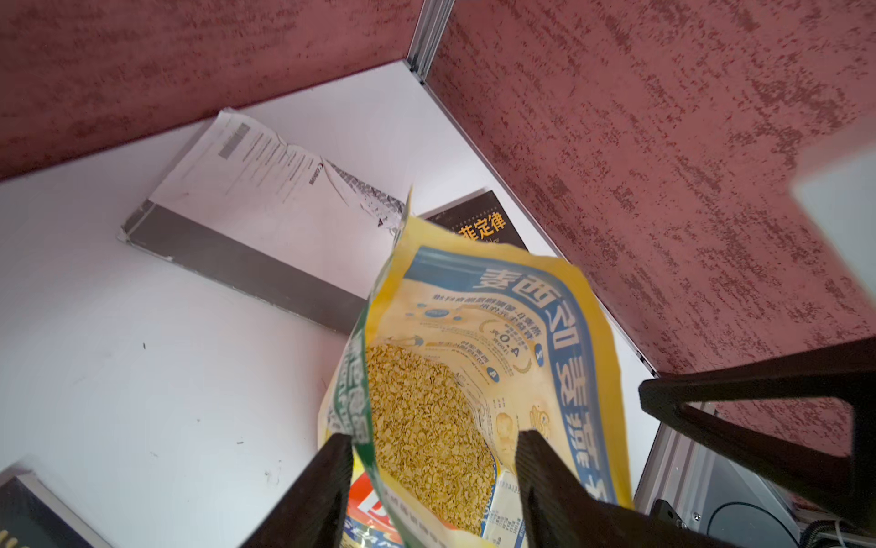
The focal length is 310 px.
remaining stroke from the fingertips to the oat bag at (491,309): 4 in
the oat bag left/right of gripper: right
